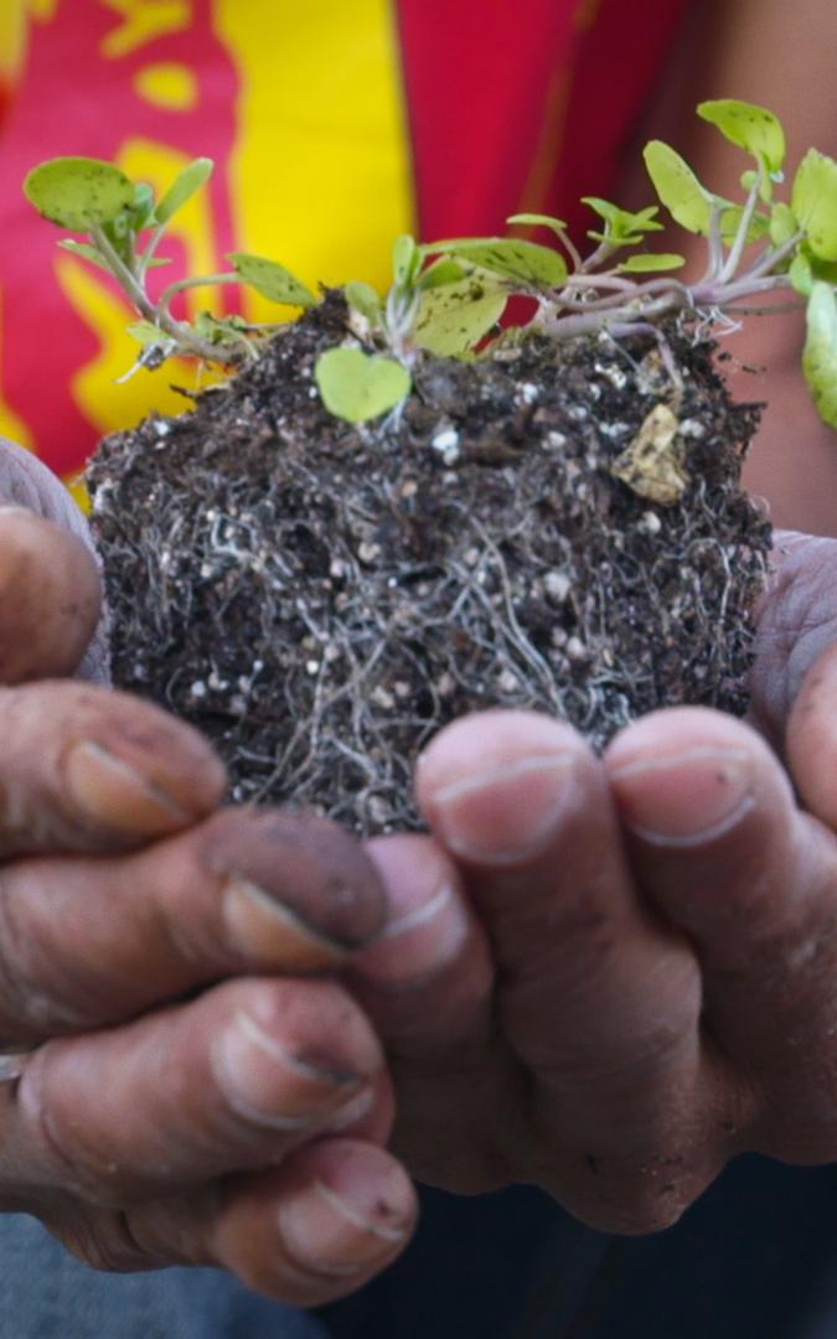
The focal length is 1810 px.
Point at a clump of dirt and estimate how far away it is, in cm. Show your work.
Position in the image: (428, 557)
Edge pixels: (112, 600), (765, 520)
Size in the image = √((765 - 112)² + (600 - 520)²) = 658 px
Real size ≈ 6.8 cm
Depth = focal length × real size / size in the image = 1810 × 6.8 / 658 = 18.7 cm
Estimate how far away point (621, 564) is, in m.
0.19
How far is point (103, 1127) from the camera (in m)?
0.16
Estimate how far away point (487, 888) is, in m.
0.16
